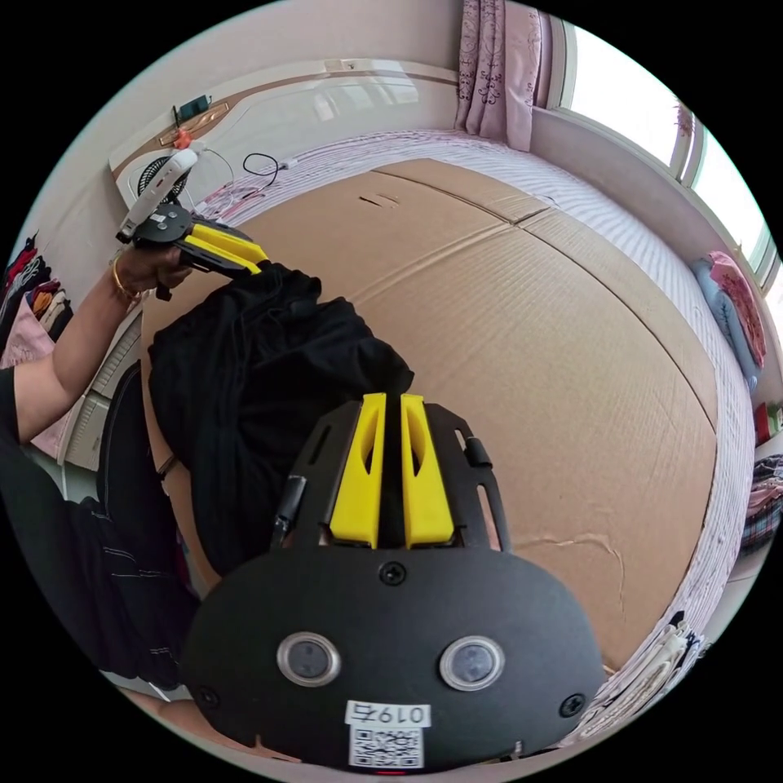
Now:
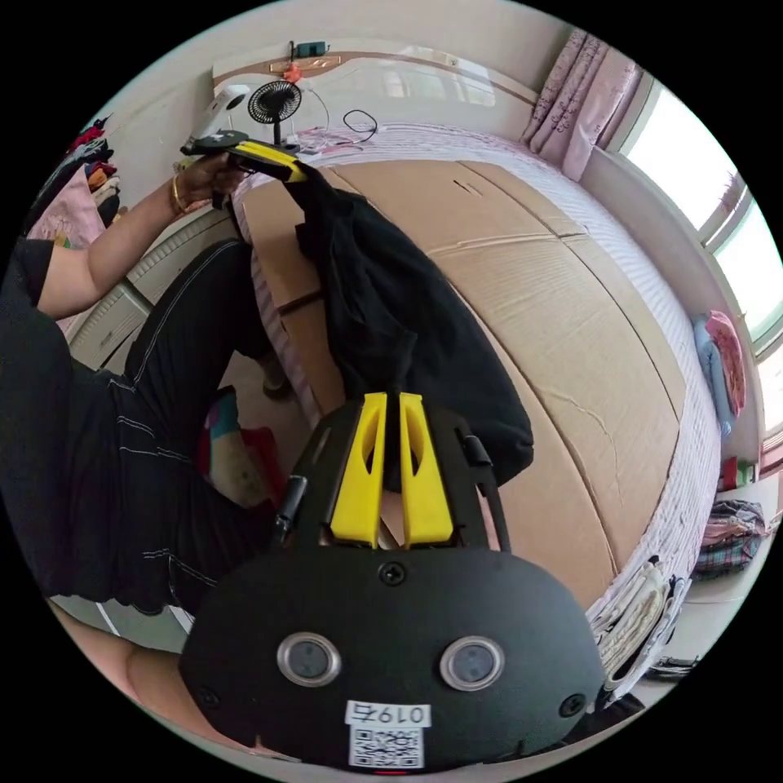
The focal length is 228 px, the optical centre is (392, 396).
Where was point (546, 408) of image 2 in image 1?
hidden
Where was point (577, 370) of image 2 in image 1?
[559, 473]
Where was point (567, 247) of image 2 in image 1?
[529, 233]
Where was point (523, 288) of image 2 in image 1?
[452, 344]
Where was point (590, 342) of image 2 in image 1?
[585, 397]
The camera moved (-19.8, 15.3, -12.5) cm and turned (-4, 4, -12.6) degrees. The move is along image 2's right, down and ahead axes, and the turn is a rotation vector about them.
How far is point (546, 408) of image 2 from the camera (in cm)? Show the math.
Same point in image 1: hidden, so can't triangulate
Estimated depth ≈ 31.6 cm
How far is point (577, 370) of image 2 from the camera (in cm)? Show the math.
Same point in image 1: (559, 473)
Lens distortion: too large to triangulate
Estimated depth ≈ 34.6 cm
